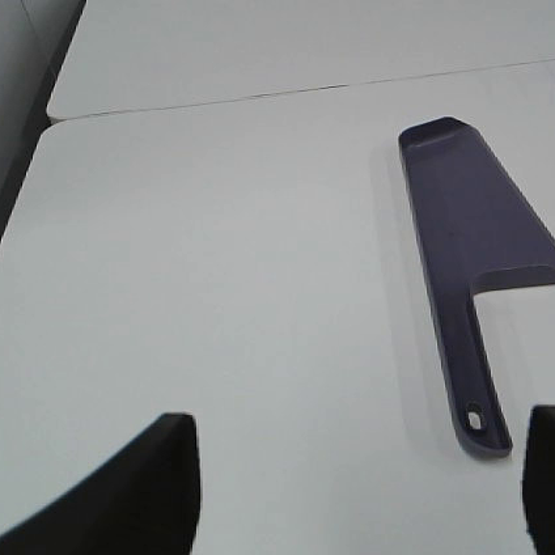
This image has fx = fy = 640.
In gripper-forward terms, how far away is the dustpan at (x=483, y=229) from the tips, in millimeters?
393
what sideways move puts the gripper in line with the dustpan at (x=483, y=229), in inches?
right: 4.2
